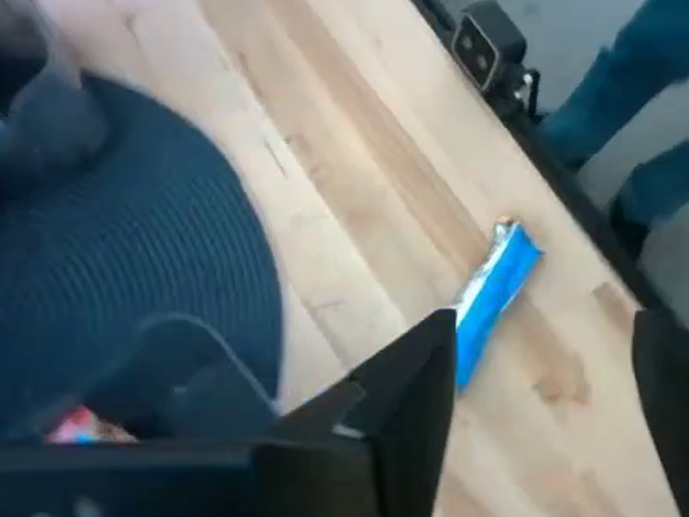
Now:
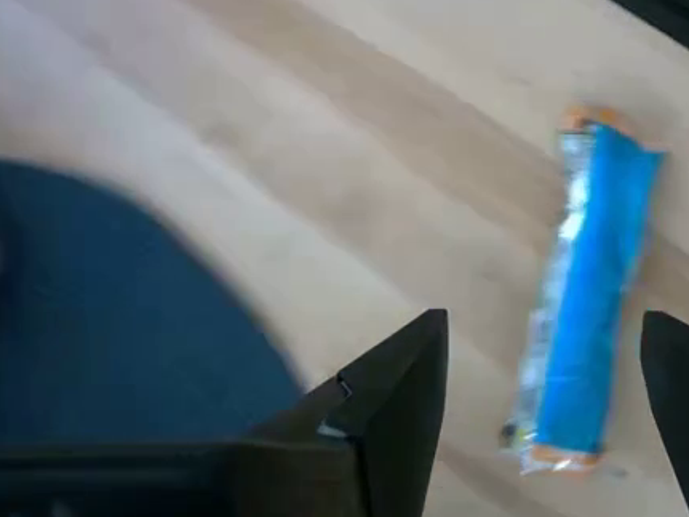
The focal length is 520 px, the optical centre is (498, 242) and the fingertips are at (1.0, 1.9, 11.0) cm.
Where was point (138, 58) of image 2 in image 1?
[265, 77]
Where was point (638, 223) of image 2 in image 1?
[519, 281]
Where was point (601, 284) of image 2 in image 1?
[493, 304]
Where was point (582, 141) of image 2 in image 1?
[507, 230]
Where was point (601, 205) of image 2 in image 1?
[506, 263]
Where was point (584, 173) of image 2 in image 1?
[503, 246]
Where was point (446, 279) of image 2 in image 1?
[404, 277]
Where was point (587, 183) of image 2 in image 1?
[502, 251]
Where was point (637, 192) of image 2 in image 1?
[524, 265]
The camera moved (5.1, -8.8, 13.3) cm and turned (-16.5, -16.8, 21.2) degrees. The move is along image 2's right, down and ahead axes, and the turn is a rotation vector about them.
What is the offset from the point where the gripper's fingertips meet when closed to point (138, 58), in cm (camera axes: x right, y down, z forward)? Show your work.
Match in image 1: (265, 77)
Lens distortion: small
Corrected for the turn = (265, 77) rotated by (16.5, 16.8, -21.2) degrees = (343, -4)
Shift in x = 343 - 138 = 205 px
Pixels from centre = 343 - 498 = -155 px
Depth = (focal length · move right - pixels from centre · move ahead) / shift = (520 · 5.1 - (-155) · 13.3) / 205 = (2652 - (-2061.5)) / 205 = 4713.5 / 205 = 23.0 cm
Right of the camera ≈ -16.2 cm
Down from the camera ≈ -8.2 cm
From the fingertips = (right, down, depth) - fingertips = (-16.2, -8.2, 23.0) - (1.0, 1.9, 11.0) = (-17.2, -10.1, 12.0) cm
Is that point where the fingertips would close? no
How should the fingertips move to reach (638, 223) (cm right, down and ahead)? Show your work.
Match in image 1: (519, 281)
Lens distortion: small
Corrected for the turn = (519, 281) rotated by (16.5, 16.8, -21.2) degrees = (663, 88)
Shift in y = 88 - 223 = -135 px
Pixels from centre = 88 - 242 = -154 px
Depth = (focal length · move down - pixels from centre · move ahead) / shift = (520 · (-8.8) - (-154) · 13.3) / (-135) = (-4576 - (-2048.2)) / (-135) = -2527.8 / (-135) = 18.7 cm
Right of the camera = (x - centre x) · depth / focal length = (638 - 498) · 18.7 / 520 = 5.0 cm
Down from the camera = (y - centre y) · depth / focal length = (223 - 242) · 18.7 / 520 = -0.7 cm
From the fingertips = (right, down, depth) - fingertips = (5.0, -0.7, 18.7) - (1.0, 1.9, 11.0) = (4.0, -2.6, 7.7) cm
Is that point where the fingertips would close? no
